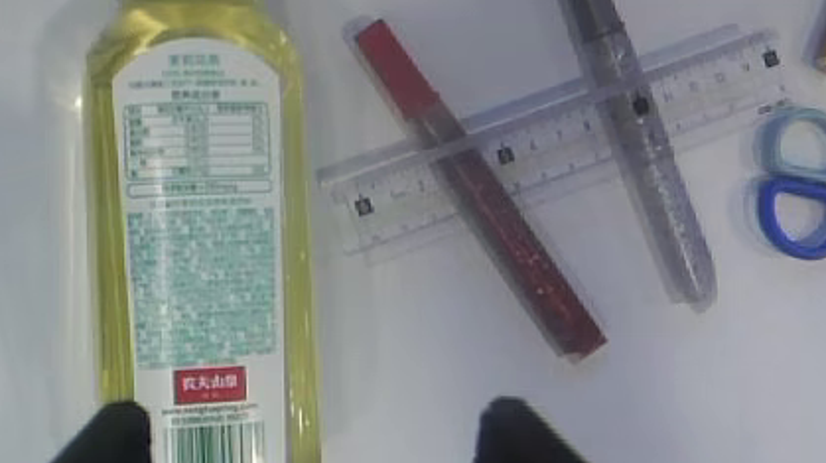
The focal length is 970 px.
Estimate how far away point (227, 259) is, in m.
0.250
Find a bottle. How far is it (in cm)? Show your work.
Location: (202, 186)
Edges: (86, 162), (306, 151)
Apparent size = √((306 - 86)² + (162 - 151)²) = 220 px
Physical size ≈ 5.9 cm
Distance = focal length · physical size / apparent size = 970 · 5.9 / 220 = 26.0 cm
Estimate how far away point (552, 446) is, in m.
0.104
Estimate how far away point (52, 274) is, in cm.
30.5
